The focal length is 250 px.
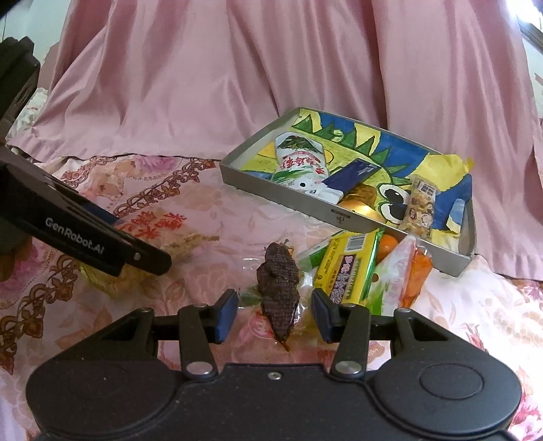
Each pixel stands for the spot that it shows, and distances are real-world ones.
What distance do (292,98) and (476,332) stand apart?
492mm

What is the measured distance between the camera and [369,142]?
16.69 inches

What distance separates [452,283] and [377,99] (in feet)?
1.213

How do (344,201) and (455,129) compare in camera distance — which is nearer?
(344,201)

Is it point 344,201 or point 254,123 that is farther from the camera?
point 254,123

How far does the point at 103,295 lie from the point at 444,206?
42.7 centimetres

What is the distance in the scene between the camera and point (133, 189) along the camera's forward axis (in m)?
0.305

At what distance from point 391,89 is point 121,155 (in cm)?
49.4

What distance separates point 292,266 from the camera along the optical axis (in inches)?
5.77

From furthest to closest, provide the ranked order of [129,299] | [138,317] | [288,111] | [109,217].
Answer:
[288,111], [109,217], [129,299], [138,317]

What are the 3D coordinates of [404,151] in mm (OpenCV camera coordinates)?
(238, -148, 403)

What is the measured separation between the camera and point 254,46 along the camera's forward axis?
0.406 m

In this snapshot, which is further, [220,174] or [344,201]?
[220,174]

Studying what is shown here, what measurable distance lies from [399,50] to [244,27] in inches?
11.82

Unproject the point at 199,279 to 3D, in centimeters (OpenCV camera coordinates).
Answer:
(-6.2, 3.9, 20.4)

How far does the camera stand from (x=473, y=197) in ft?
1.100

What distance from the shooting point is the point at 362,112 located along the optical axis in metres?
0.434

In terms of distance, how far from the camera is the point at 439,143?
369 millimetres

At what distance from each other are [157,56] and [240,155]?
34.9 centimetres

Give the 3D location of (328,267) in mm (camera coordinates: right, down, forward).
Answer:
(44, 28, 202)

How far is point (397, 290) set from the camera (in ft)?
0.584

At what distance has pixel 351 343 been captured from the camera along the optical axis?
0.220 ft

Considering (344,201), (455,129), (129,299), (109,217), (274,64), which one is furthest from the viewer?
(274,64)
